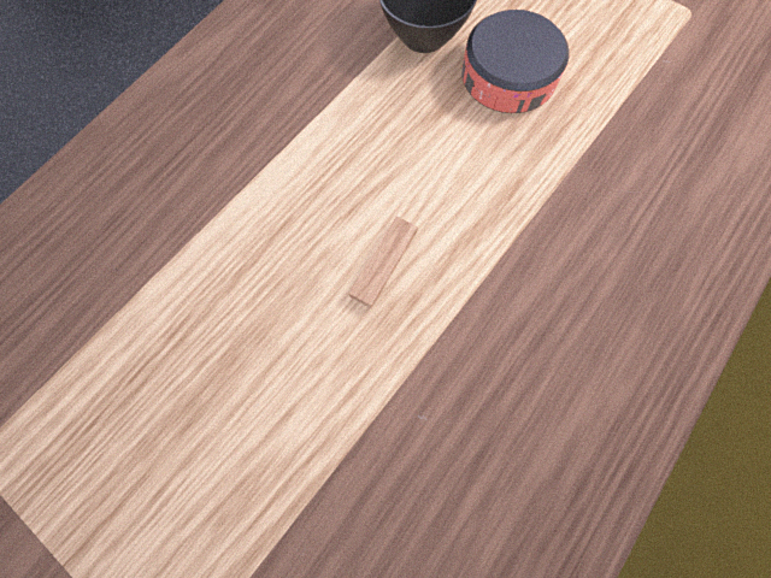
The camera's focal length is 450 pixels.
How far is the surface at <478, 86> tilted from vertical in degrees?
Approx. 0 degrees.
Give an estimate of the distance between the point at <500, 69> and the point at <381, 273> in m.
Approx. 0.19 metres.
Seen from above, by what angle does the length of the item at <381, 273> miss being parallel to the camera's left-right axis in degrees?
Approx. 61 degrees.
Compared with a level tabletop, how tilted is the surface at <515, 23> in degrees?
Approx. 0 degrees.
